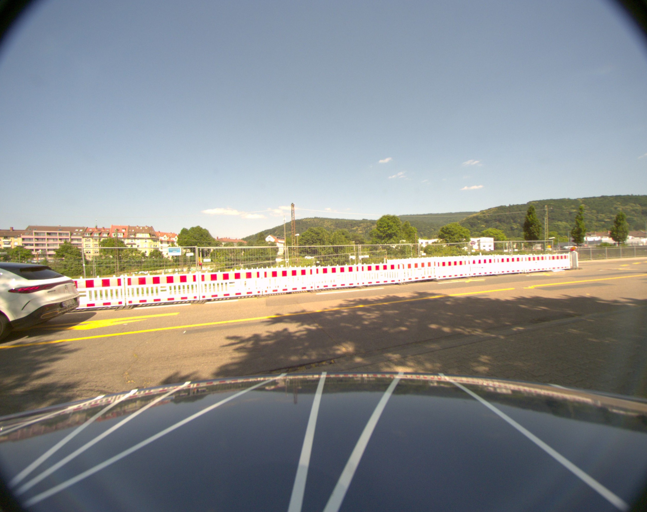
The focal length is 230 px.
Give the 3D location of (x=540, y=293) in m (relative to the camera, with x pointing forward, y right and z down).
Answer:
(8.35, 7.94, 1.27)

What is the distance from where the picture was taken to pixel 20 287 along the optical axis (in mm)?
4813

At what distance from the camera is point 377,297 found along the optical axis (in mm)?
8617

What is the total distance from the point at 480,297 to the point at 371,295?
3.80 metres

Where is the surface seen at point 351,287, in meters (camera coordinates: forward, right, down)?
(10.11, 1.21, 1.30)

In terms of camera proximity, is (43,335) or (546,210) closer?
(43,335)

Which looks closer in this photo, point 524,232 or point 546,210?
point 524,232

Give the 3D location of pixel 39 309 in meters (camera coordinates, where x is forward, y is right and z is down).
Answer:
(4.88, -6.14, 1.09)

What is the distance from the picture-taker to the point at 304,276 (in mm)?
9415

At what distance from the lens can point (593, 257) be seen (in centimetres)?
2400

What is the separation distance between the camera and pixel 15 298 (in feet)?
15.3

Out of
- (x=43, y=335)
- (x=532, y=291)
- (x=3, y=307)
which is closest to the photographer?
(x=3, y=307)

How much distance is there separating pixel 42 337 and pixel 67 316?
628 mm

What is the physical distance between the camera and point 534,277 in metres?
12.4

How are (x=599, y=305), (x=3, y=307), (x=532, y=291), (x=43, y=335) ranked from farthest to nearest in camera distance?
(x=532, y=291) > (x=599, y=305) > (x=43, y=335) > (x=3, y=307)

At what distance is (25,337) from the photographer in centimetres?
537

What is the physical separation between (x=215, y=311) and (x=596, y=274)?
1954 centimetres

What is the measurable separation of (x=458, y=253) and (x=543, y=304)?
1994cm

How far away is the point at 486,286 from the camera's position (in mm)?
10026

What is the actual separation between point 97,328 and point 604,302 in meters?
14.5

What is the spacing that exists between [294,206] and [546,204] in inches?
1825

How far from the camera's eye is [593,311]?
6.15 m

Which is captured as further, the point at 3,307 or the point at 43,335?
the point at 43,335
